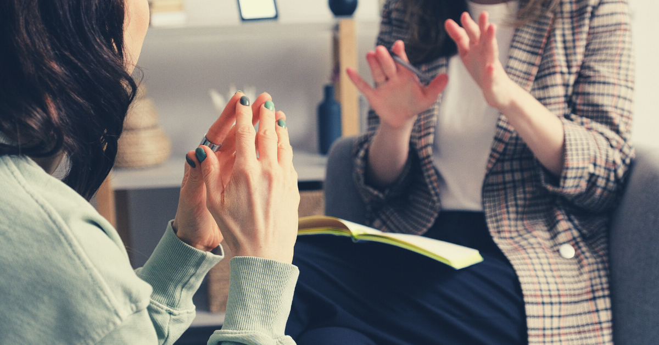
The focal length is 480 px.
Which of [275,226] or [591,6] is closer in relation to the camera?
[275,226]

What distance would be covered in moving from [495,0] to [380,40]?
26 centimetres

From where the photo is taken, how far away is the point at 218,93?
1901 mm

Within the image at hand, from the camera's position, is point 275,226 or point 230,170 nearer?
point 275,226

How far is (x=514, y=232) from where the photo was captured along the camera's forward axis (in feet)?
2.89

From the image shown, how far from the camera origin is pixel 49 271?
38 cm

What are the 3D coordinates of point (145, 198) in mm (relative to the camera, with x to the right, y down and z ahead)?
(-730, 104, 1909)

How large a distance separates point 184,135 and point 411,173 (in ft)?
3.80

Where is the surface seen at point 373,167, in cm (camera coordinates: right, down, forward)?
(10, -1, 107)

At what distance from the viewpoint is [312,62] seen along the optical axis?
1900 mm

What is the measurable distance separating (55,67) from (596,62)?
893 millimetres

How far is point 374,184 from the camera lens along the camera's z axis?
1.08 meters

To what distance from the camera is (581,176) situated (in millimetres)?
835

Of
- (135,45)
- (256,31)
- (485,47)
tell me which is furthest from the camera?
(256,31)

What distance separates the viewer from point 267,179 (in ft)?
1.61

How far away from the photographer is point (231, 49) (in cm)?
188

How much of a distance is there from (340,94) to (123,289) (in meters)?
1.30

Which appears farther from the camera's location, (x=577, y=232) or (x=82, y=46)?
(x=577, y=232)

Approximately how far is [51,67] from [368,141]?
75 cm

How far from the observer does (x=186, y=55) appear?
1.88 meters

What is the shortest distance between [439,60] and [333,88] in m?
0.66

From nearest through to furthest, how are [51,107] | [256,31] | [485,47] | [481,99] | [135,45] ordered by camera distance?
[51,107], [135,45], [485,47], [481,99], [256,31]

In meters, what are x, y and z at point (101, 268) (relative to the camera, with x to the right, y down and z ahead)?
(-0.18, 0.08, 0.39)
